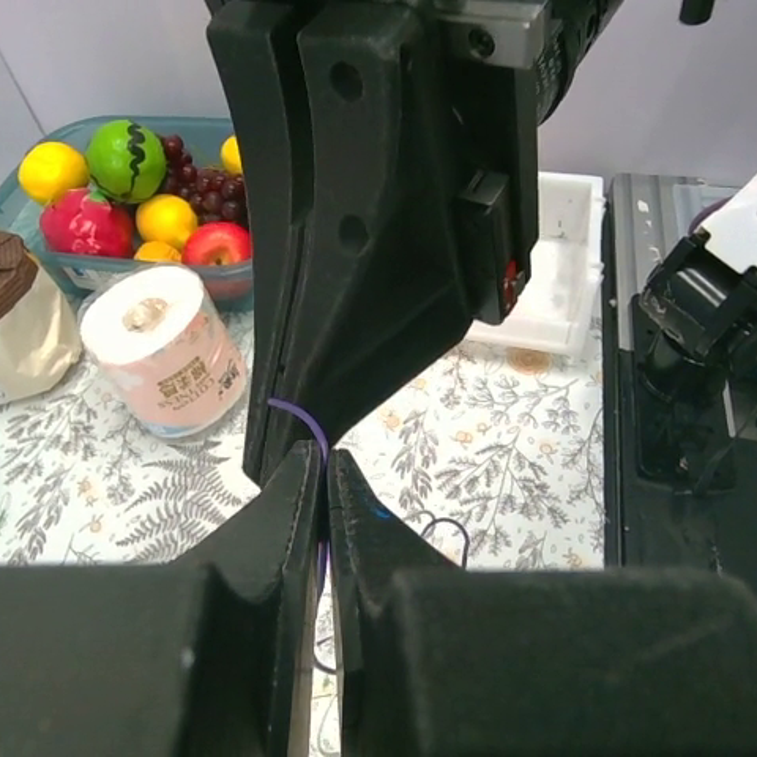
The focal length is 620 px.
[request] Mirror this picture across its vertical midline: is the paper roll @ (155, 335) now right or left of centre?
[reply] Right
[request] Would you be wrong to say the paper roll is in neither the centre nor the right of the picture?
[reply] No
